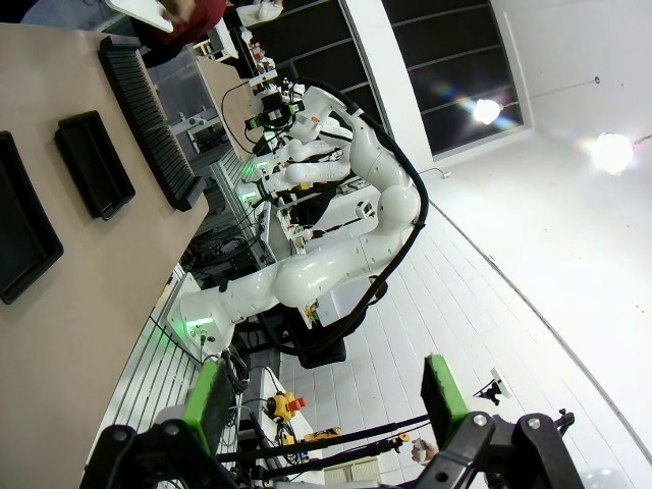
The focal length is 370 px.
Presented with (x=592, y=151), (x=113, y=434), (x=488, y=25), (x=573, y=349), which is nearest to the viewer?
(x=113, y=434)

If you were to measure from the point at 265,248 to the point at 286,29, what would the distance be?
3.67 meters

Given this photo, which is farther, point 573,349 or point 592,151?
point 592,151

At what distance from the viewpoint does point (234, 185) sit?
76.76 inches

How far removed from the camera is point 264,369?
1.33 metres

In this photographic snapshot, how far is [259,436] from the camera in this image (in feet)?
3.25

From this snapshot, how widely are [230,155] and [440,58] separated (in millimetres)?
3638

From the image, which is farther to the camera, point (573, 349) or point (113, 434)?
point (573, 349)

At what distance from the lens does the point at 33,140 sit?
41.2 centimetres

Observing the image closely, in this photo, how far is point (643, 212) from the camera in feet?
7.79

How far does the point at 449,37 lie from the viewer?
4.21 m

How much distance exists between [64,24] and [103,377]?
2.54m

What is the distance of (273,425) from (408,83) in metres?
4.54

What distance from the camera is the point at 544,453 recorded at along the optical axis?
76 millimetres

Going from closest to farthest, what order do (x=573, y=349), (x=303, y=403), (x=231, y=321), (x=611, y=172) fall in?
(x=231, y=321)
(x=303, y=403)
(x=573, y=349)
(x=611, y=172)

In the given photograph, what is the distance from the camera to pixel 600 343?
6.019 feet

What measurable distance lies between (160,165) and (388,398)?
83.86 inches

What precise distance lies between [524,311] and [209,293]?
2276mm

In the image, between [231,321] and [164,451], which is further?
[231,321]

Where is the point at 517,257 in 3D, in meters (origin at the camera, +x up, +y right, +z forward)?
(-0.072, 1.618, 2.850)

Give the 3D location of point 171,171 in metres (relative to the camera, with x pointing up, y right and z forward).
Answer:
(0.197, -0.398, 0.867)

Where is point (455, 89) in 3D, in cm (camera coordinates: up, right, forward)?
(219.1, 176.4, 450.6)

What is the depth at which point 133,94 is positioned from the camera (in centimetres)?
75.8
